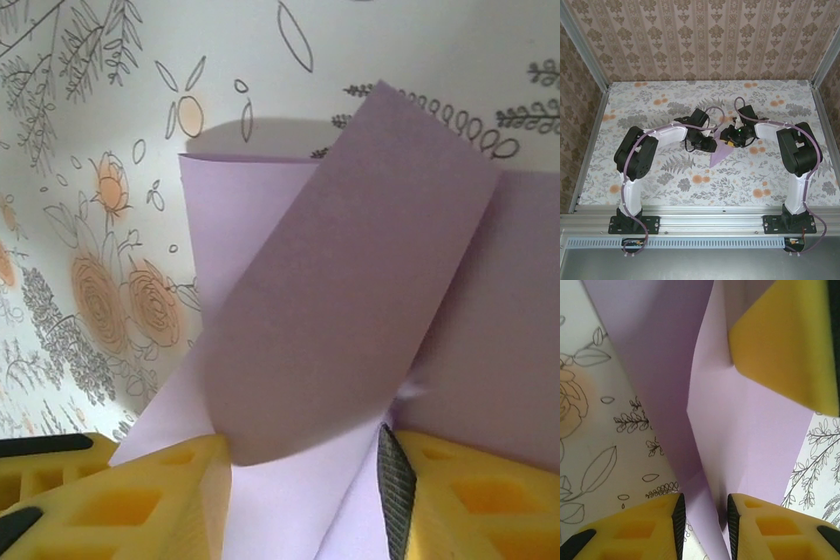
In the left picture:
**Question:** Align with the paper located at 393,291: left or right?
Options: left | right
**Answer:** right

**Question:** What's the distance from my viewpoint to the paper located at 393,291?
Options: 3.6 cm | 7.7 cm
**Answer:** 7.7 cm

